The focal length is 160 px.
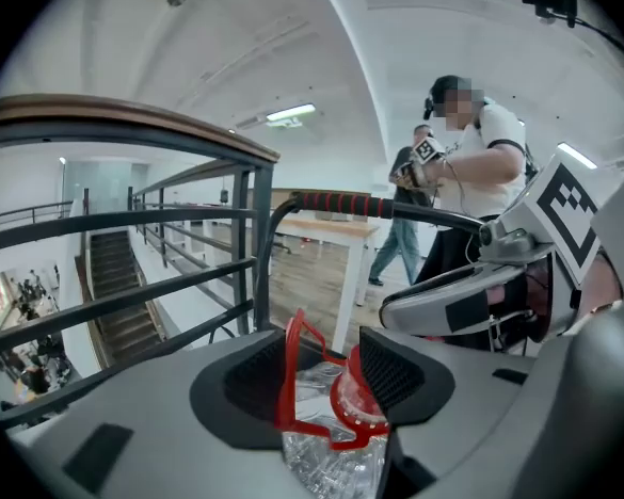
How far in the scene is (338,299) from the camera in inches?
58.38

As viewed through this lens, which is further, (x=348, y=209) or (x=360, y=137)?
(x=360, y=137)

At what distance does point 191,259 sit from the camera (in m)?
1.003

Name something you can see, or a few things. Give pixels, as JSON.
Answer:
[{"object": "red handle", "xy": [291, 376]}]

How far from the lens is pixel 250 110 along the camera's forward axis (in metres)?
3.313

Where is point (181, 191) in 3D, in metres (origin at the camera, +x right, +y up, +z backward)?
(-4.121, 1.822, -4.242)

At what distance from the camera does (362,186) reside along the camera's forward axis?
146.64 inches

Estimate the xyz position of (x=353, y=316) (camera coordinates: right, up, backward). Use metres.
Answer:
(0.335, -0.546, -1.237)

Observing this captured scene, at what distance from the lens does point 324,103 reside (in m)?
2.752

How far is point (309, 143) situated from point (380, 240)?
3297 mm

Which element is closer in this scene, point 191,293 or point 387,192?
point 191,293

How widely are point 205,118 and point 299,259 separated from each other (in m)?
5.099

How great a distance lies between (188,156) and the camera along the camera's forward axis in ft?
13.585

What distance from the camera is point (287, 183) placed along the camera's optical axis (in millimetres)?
4726

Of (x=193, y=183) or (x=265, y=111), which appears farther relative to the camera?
(x=193, y=183)

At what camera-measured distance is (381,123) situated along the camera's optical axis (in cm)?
185.8

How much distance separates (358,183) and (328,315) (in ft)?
11.382

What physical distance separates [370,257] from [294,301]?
762 millimetres
